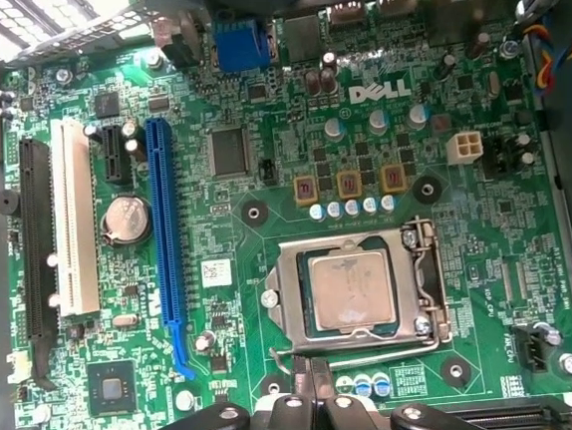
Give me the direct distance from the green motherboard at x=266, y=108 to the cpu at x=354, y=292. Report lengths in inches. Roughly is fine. 4 in
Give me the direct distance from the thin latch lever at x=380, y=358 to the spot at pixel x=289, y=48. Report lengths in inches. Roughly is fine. 5 in
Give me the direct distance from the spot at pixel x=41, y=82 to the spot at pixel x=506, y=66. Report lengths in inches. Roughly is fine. 8 in
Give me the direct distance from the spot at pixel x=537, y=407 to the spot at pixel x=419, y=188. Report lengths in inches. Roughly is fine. 4 in
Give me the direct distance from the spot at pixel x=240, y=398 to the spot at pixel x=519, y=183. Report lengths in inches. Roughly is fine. 6 in
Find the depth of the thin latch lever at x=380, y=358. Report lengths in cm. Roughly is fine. 16 cm
